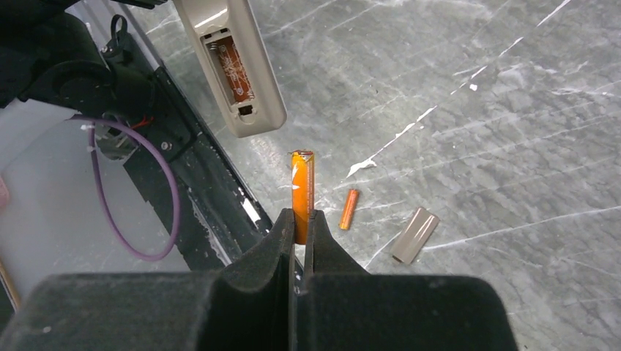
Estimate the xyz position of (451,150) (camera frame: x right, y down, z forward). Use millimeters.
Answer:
(134, -23, 313)

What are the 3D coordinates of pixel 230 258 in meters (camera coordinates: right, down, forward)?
(-0.103, 0.101, 0.380)

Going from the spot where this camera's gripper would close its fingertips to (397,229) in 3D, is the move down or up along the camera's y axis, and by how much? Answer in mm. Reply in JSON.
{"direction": "down", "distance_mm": 38}

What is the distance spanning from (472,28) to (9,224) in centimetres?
71.4

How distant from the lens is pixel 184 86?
0.411 meters

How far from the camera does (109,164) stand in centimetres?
44.2

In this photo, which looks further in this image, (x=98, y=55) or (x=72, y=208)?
(x=72, y=208)

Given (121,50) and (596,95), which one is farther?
(121,50)

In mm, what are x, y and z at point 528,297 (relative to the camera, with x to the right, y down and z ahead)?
(195, 114, 290)

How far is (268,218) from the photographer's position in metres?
0.371

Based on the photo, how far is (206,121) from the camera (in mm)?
401

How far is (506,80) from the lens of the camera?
0.983ft

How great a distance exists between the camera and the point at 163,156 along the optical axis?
0.406 m

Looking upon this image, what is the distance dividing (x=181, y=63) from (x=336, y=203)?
27.6cm

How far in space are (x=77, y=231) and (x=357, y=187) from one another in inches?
16.40

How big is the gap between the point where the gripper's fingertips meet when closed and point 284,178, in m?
0.220

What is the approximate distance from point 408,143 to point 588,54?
173mm

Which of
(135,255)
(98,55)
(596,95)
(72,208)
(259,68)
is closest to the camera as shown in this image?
(259,68)

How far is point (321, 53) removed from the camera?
357 mm

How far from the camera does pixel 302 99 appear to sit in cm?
36.2

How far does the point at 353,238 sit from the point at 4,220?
0.572 m

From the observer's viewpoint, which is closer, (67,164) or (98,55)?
(98,55)

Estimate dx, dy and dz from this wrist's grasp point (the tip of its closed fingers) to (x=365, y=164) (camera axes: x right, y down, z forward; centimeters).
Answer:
(5.8, -2.9, 19.0)

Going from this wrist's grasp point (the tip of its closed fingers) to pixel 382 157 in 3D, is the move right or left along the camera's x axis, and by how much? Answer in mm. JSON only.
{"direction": "right", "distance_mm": 75}

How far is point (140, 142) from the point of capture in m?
0.390

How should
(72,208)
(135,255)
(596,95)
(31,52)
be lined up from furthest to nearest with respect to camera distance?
(72,208) > (135,255) > (596,95) > (31,52)

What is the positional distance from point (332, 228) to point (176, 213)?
190mm
